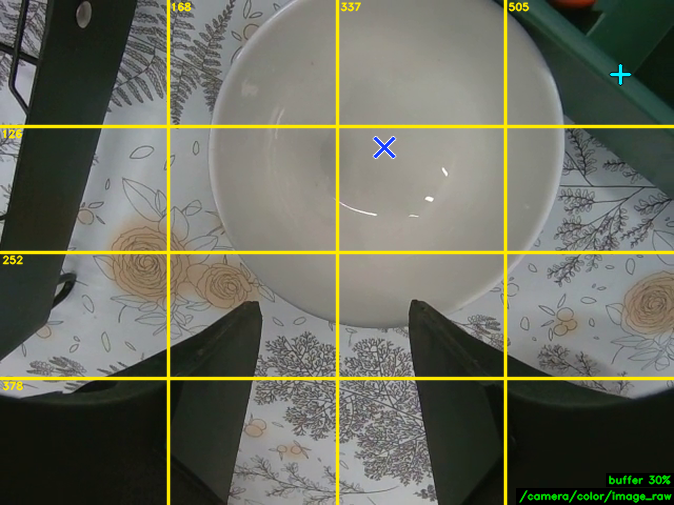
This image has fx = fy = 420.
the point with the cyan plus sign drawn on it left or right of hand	right
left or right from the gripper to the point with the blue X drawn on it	right
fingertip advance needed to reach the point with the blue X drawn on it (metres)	0.08
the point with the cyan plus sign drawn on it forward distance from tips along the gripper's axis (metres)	0.03
